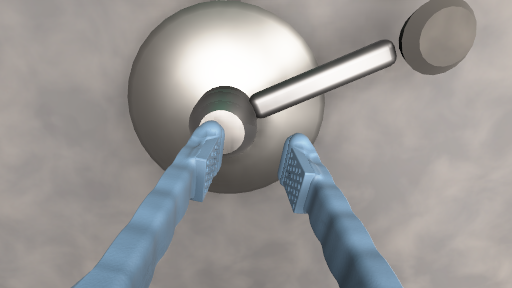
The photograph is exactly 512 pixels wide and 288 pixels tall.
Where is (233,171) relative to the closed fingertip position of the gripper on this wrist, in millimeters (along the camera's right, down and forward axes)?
(-16, 18, 61)

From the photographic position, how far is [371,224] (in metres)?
0.291

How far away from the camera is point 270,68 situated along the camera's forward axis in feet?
0.683

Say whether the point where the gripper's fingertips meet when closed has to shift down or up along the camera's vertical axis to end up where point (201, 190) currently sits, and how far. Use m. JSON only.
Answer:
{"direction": "down", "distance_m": 0.018}

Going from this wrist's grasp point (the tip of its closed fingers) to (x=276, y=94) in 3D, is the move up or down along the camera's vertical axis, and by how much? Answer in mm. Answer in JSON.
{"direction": "up", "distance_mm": 37}

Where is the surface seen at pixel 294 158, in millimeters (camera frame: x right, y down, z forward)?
(21, 8, 156)

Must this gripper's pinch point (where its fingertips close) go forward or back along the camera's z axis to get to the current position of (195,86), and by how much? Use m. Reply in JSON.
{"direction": "forward", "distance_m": 0.029}

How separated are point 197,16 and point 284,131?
104 mm

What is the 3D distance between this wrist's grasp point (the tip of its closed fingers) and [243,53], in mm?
74

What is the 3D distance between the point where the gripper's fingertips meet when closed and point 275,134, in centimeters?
5.3

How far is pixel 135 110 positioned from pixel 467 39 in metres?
0.223

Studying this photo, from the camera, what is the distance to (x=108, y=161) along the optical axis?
0.845 ft

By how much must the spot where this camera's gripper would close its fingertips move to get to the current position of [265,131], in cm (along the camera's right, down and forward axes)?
(1.0, -1.4, 4.4)

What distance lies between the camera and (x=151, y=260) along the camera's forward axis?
94 mm

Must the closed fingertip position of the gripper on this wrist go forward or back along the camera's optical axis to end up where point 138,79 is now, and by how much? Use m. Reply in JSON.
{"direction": "forward", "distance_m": 0.038}

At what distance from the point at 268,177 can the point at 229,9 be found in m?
0.133

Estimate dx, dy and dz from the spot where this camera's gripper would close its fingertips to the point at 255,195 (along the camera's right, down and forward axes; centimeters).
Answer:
(0.2, 4.4, 9.8)

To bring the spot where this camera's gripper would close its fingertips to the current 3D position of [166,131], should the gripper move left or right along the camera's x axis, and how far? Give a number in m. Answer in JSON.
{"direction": "left", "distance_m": 0.067}

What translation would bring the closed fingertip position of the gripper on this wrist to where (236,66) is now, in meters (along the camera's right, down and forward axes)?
(-0.011, -0.059, 0.027)

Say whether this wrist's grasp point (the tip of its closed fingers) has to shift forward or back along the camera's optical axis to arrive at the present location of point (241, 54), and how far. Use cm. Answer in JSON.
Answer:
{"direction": "forward", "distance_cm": 2.7}
